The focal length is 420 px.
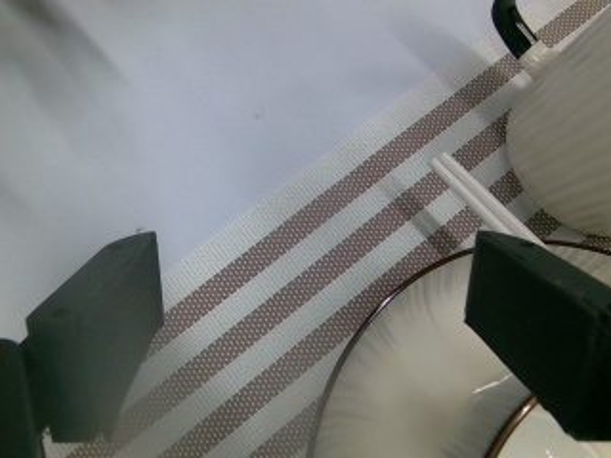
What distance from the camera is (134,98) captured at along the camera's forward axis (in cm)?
19.6

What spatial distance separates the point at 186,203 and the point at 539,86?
16.0 cm

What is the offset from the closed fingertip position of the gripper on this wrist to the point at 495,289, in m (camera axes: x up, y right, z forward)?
(-0.006, 0.039, -0.022)

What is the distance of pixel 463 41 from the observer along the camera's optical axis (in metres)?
0.217

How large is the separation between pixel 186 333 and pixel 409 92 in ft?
0.509

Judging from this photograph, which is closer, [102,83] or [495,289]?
[495,289]

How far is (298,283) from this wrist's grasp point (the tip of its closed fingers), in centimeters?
7.4

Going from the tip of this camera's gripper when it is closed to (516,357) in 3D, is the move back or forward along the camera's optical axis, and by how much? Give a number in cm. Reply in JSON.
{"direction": "back", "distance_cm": 2.8}

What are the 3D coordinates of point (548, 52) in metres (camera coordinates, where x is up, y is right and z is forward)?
(0.078, 0.107, 0.189)

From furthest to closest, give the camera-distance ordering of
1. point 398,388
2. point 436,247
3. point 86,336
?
point 436,247, point 398,388, point 86,336

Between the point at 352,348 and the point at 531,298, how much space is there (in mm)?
78

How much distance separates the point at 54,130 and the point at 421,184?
0.176 m

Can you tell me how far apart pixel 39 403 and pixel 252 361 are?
0.119 metres

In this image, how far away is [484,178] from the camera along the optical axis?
7.93 inches

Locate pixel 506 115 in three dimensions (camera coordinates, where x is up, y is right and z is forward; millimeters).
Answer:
(56, 99, 210)

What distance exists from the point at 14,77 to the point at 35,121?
27mm

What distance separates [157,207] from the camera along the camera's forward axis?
0.186 m

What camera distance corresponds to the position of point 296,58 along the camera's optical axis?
0.208 m

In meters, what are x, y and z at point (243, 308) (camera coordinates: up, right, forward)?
(-0.035, -0.027, 0.180)

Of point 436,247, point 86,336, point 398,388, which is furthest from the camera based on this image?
point 436,247

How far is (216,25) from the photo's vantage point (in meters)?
0.208

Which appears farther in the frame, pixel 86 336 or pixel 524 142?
pixel 524 142

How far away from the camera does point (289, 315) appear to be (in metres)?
0.181

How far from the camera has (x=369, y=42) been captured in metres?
0.213

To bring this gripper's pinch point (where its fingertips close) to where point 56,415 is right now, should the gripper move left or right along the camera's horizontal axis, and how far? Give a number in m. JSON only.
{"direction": "left", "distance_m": 0.041}

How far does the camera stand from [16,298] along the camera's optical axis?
173 millimetres

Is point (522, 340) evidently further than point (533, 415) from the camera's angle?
No
